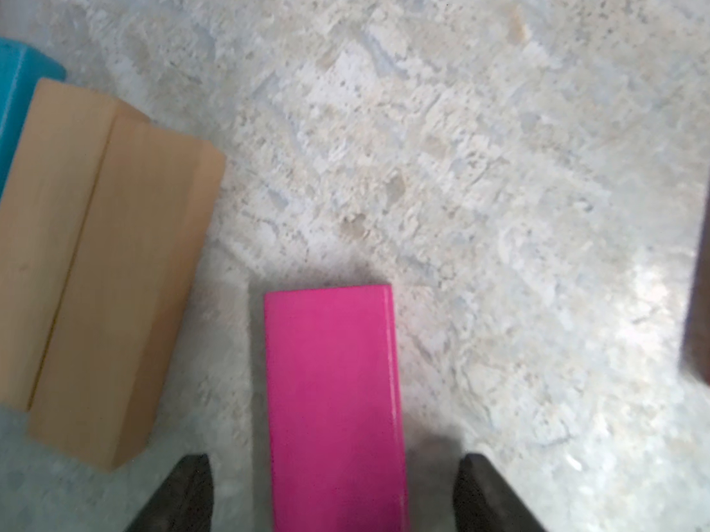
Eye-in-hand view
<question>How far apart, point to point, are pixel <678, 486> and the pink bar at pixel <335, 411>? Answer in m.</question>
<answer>A straight line from pixel <678, 486> to the pink bar at pixel <335, 411> would be 0.074 metres long.</answer>
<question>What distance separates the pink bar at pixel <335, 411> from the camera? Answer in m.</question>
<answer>The pink bar at pixel <335, 411> sits 0.091 metres from the camera.</answer>
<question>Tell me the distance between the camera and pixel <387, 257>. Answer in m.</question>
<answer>The distance from the camera to pixel <387, 257> comes out to 0.103 metres.</answer>
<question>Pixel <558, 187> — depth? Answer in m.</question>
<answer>The distance from the camera to pixel <558, 187> comes out to 0.101 metres.</answer>
